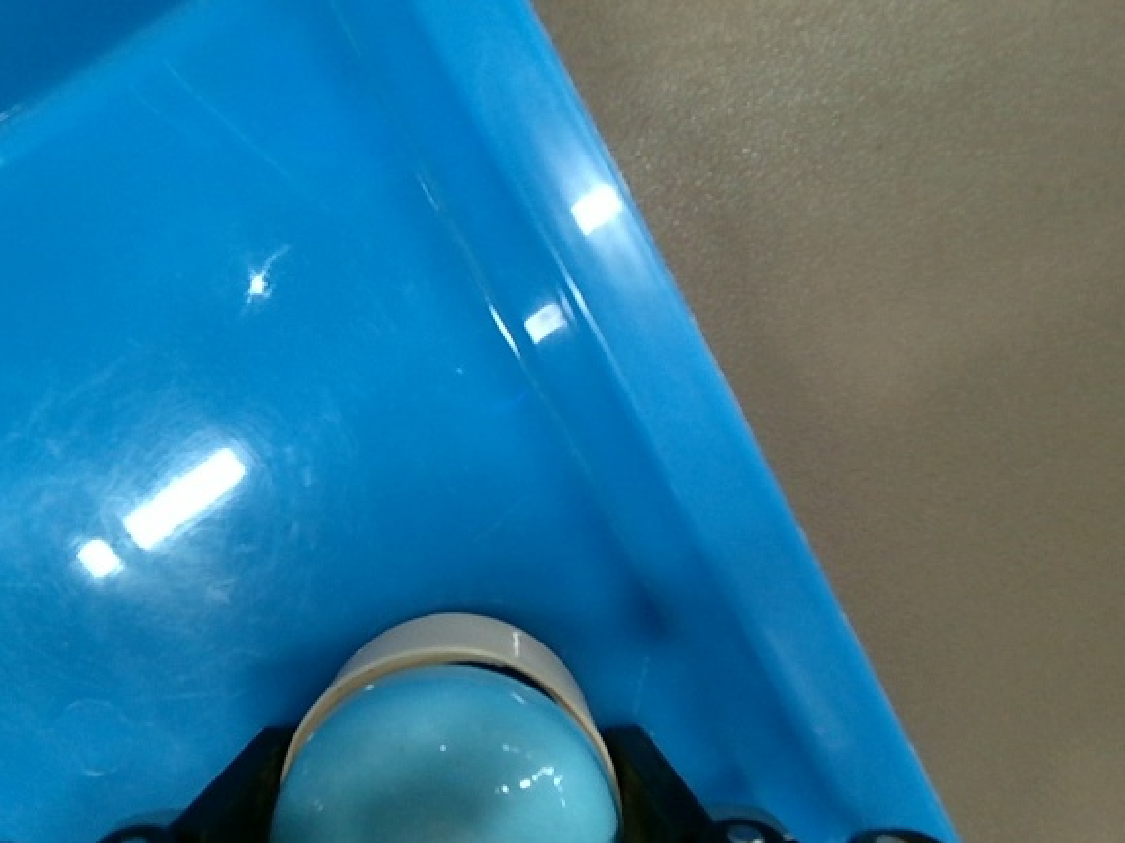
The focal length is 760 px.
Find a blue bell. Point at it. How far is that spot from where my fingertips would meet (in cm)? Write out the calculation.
Where the fingertips would meet: at (453, 748), depth ≈ 16.4 cm
Blue bell: at (443, 802), depth ≈ 11.1 cm
Ahead = object depth - fingertip depth = 11.1 - 16.4 = -5.3 cm
Right of the fingertips ≈ 0.2 cm
Down from the fingertips ≈ -1.1 cm
Distance = sqrt(ahead^2 + right^2 + down^2) = sqrt((-5.3)^2 + 0.2^2 + (-1.1)^2) = 5.4 cm
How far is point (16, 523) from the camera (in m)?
0.15
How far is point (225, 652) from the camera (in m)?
0.15
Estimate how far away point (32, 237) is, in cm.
14.0
